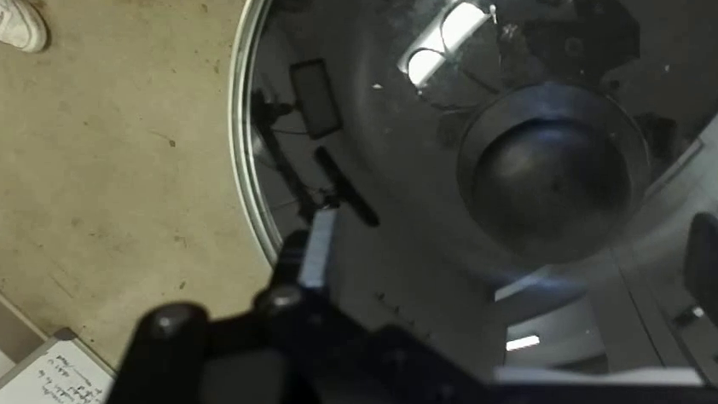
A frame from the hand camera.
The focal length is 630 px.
From the viewpoint of this photo, the lid located at column 396, row 170 is 13.5in away.
From the viewpoint of this photo, pixel column 205, row 326 is 4.3in away.
From the viewpoint of this photo, pixel column 10, row 335 is 66.4in away.
From the viewpoint of this photo, pixel column 65, row 147 is 57.9in away.
From the viewpoint of this photo, pixel column 309, row 129 is 12.3in away.
From the viewpoint of this photo, pixel column 57, row 308 is 66.2in away.
